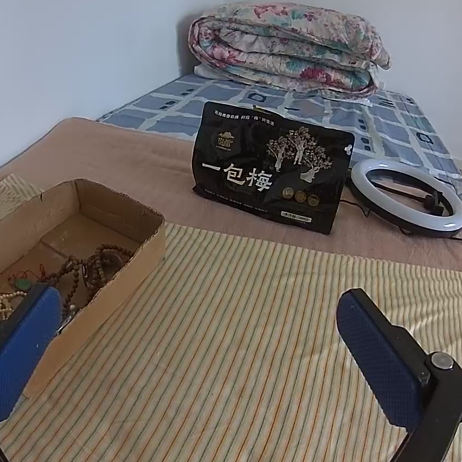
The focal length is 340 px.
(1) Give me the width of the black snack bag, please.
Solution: Roughly 151 millimetres
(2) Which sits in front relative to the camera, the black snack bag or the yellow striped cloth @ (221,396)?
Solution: The yellow striped cloth
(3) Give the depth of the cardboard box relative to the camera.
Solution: Roughly 473 millimetres
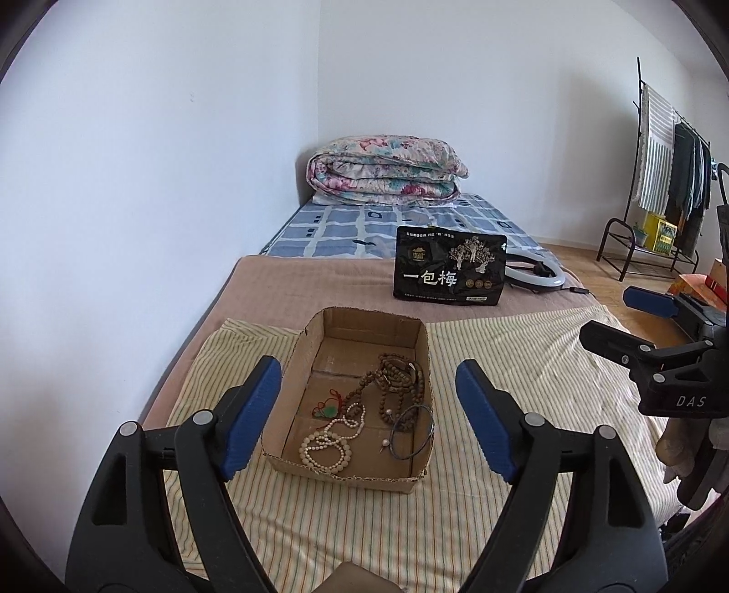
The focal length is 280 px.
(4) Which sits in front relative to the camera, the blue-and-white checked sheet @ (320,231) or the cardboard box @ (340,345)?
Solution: The cardboard box
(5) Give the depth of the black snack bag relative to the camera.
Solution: Roughly 555 millimetres
